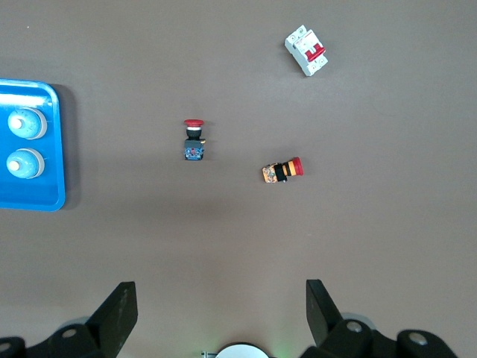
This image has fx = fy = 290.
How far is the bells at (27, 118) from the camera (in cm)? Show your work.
Physical size ≈ 6.0 cm
Opposite edges: (27, 108), (27, 139)
Size in pixels = 139 − 108 = 31 px
Distance from the camera = focal length × physical size / size in pixels = 290 × 6.0 / 31 = 56.1 cm
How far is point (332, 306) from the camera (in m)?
0.119
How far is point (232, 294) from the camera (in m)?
0.662
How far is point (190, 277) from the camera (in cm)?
65.8
